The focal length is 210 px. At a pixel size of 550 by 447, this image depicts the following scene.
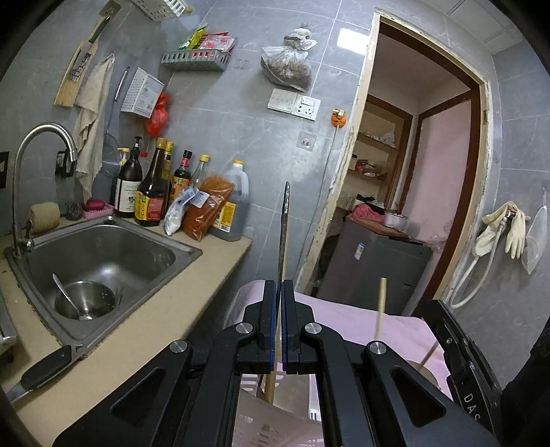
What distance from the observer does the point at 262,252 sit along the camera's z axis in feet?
2.529

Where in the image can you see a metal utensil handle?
[284,226]

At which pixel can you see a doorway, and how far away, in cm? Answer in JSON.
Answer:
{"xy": [412, 172], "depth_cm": 161.7}

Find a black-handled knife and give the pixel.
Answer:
(44,371)

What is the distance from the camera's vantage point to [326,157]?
0.680 metres

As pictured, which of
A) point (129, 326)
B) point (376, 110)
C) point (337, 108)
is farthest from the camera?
point (376, 110)

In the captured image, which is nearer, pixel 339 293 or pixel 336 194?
pixel 336 194

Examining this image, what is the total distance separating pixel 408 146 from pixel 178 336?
7.496 ft

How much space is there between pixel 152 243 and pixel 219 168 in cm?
36.0

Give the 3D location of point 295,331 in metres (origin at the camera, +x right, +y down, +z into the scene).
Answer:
(0.008, 0.041, 0.080)

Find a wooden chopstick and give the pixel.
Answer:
(271, 381)

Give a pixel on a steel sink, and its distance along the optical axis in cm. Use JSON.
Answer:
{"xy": [102, 247], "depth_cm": 47.0}

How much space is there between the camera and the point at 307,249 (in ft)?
2.497

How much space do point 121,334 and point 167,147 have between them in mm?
660

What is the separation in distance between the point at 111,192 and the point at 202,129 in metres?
0.407

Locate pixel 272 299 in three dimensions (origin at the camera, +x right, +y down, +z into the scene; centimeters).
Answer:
(-0.2, 3.5, 10.4)

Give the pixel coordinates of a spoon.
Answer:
(68,299)

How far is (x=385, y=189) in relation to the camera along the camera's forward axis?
6.206 feet

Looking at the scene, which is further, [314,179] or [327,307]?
[314,179]

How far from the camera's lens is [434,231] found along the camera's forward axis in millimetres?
1158

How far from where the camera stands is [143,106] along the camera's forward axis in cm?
51.0

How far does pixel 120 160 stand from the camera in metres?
0.558

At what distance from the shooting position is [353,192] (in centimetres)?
198.9
